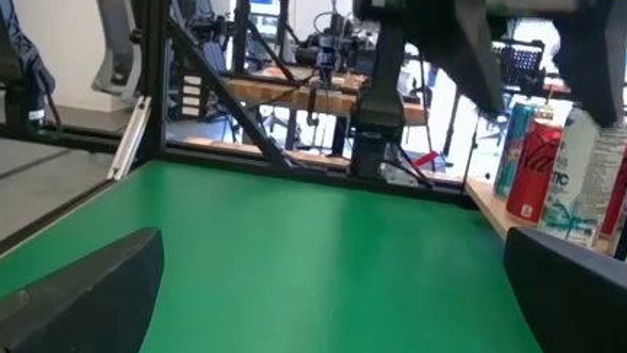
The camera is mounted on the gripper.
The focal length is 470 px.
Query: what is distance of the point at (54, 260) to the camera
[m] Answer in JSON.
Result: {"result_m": 0.488}
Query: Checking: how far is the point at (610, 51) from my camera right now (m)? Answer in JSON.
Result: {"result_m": 0.246}
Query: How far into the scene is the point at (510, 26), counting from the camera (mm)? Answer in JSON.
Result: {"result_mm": 279}
